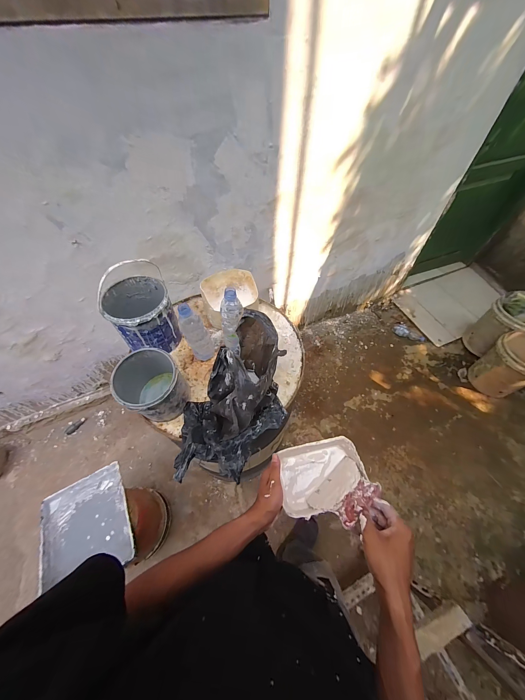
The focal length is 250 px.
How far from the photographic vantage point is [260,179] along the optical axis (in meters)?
1.04

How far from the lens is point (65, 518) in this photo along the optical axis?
0.94 m

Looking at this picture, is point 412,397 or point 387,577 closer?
point 387,577

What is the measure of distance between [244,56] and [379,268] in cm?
155.6

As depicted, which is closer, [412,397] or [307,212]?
[307,212]

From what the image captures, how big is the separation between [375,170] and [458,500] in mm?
1862

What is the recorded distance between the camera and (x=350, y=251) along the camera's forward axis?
1609mm

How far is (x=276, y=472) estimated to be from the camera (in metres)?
0.49

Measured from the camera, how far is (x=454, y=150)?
1312 mm

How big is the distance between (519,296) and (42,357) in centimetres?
291.4

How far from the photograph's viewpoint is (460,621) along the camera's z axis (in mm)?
679

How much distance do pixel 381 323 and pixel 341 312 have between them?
370 millimetres

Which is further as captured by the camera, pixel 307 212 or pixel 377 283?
pixel 377 283

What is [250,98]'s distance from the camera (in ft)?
2.69

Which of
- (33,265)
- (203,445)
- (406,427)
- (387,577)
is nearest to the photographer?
(387,577)

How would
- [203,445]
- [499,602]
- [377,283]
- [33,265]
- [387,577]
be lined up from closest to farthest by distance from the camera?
[387,577] → [203,445] → [33,265] → [499,602] → [377,283]

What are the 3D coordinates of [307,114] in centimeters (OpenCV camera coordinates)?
(16.9, -88.2, 93.0)

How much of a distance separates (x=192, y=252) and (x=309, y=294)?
35.82 inches

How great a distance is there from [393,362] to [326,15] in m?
1.86

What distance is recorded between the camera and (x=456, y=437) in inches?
64.92

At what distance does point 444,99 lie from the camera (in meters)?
1.11

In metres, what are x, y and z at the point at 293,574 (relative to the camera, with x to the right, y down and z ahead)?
(0.060, 0.431, 0.476)

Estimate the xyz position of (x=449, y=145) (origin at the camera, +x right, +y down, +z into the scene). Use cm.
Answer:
(96.8, -105.7, 128.1)
